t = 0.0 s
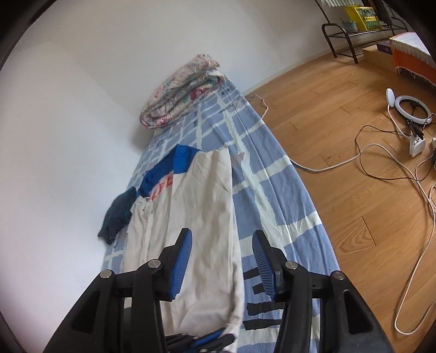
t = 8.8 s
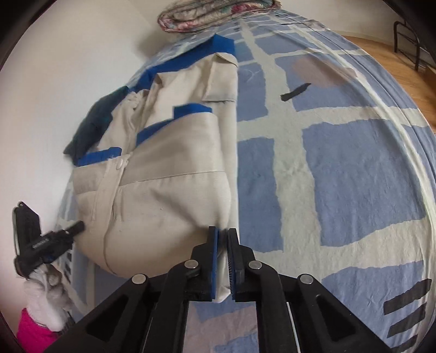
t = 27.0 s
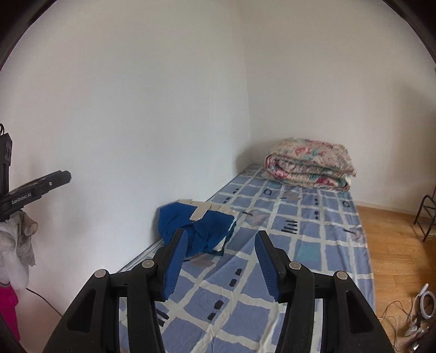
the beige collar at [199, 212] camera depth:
788 mm.
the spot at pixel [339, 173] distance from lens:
1026 mm.
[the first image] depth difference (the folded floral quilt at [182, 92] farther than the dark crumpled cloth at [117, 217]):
401 mm.
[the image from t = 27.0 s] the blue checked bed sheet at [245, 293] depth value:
489 mm.
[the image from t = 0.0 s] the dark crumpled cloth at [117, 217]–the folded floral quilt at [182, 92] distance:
967 mm.
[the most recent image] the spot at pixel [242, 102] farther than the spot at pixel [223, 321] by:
1116 mm.
